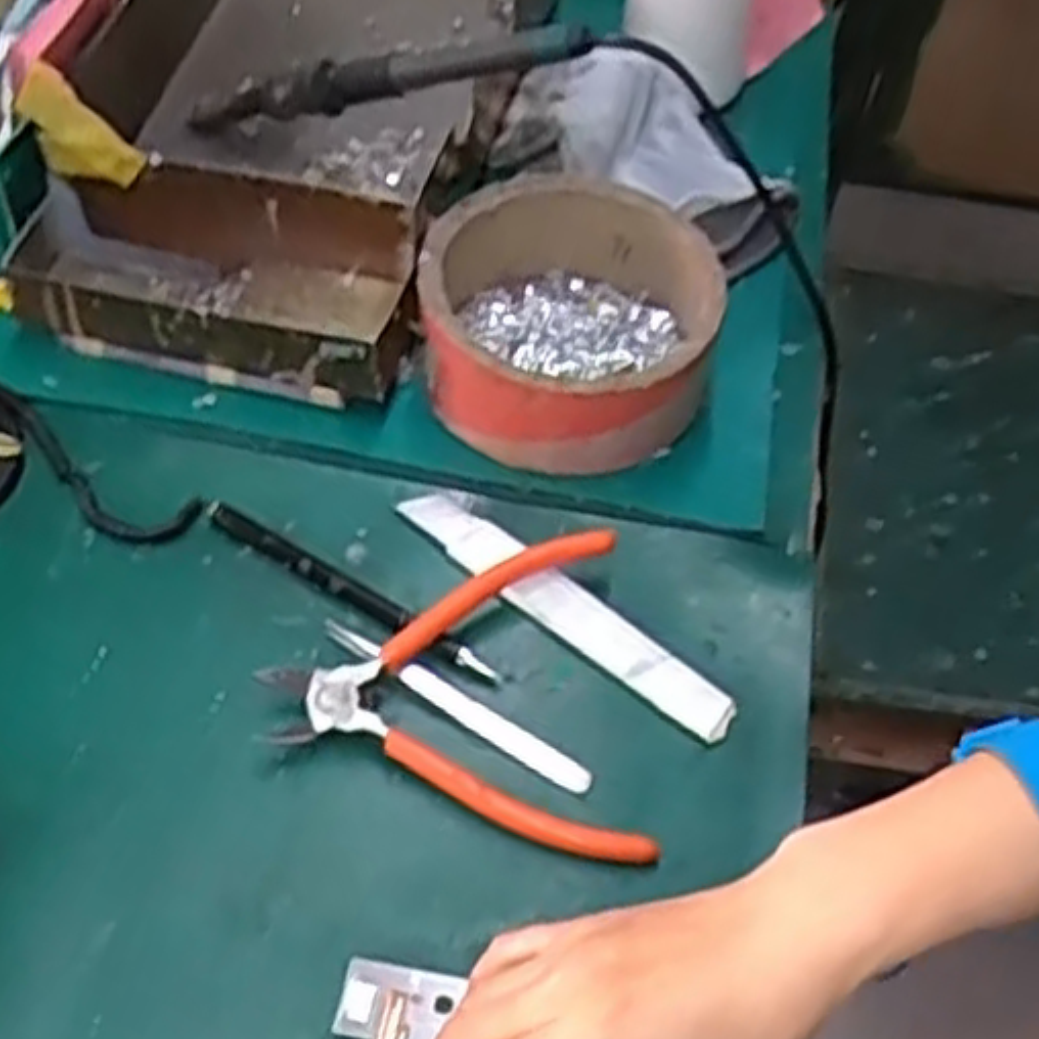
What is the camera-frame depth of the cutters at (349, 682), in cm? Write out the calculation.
Opposite edges: (275, 741), (659, 856)
Real size parallel to the image plane ≈ 14.8 cm
Apparent size = √((659 - 275)² + (856 - 741)²) = 401 px
Focal length ≈ 1330 px
Depth = focal length · real size / apparent size = 1330 · 14.8 / 401 = 49.1 cm
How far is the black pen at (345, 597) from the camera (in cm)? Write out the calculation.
Opposite edges: (209, 509), (496, 678)
Real size parallel to the image plane ≈ 13.0 cm
Apparent size = √((496 - 209)² + (678 - 509)²) = 333 px
Depth = focal length · real size / apparent size = 1330 · 13.0 / 333 = 51.9 cm
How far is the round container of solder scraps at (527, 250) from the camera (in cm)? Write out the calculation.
Opposite edges: (418, 311), (726, 311)
Real size parallel to the image plane ≈ 13.1 cm
Apparent size = 726 - 418 = 308 px
Depth = focal length · real size / apparent size = 1330 · 13.1 / 308 = 56.6 cm
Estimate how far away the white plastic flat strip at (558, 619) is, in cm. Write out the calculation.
Opposite edges: (410, 498), (728, 728)
Real size parallel to the image plane ≈ 15.5 cm
Apparent size = √((728 - 410)² + (728 - 498)²) = 392 px
Depth = focal length · real size / apparent size = 1330 · 15.5 / 392 = 52.6 cm
